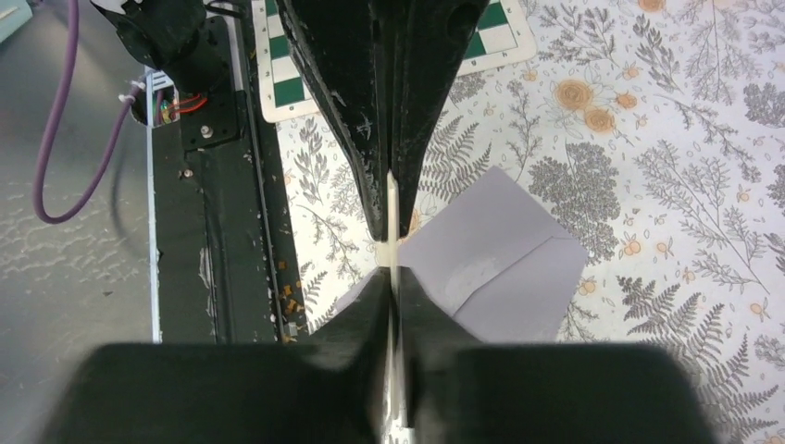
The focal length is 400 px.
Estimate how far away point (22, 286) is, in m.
0.442
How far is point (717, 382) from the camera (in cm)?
33.4
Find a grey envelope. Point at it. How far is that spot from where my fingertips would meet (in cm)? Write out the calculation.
Where the fingertips would meet: at (394, 275), depth ≈ 14.9 cm
Grey envelope: at (494, 259), depth ≈ 39.0 cm
Ahead = object depth - fingertip depth = 39.0 - 14.9 = 24.1 cm
Right of the fingertips ≈ 9.7 cm
Down from the fingertips ≈ 1.4 cm
Distance = sqrt(ahead^2 + right^2 + down^2) = sqrt(24.1^2 + 9.7^2 + 1.4^2) = 26.0 cm
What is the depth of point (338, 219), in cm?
42.4
